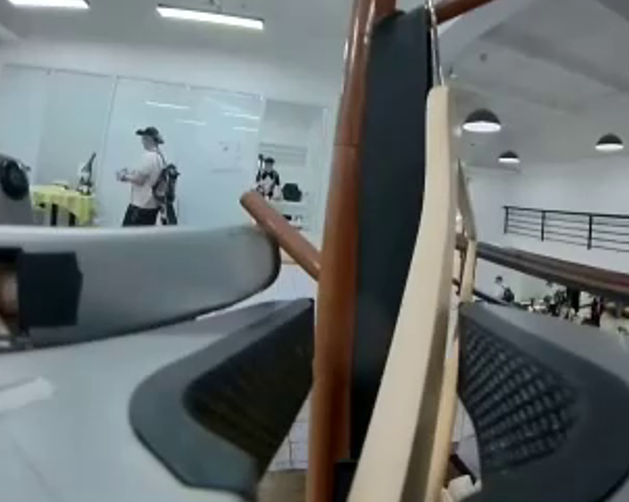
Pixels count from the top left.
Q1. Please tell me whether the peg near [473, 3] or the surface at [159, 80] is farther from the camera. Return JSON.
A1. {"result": "surface at [159, 80]"}

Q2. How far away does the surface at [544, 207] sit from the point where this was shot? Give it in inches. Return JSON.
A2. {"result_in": 218.6}

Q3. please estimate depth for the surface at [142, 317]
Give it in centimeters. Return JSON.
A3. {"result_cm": 9.1}

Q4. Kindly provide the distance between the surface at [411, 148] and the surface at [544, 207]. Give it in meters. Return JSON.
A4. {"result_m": 7.233}

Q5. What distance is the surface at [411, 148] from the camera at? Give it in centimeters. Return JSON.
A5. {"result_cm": 16.4}

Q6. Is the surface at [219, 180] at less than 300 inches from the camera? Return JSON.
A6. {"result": true}

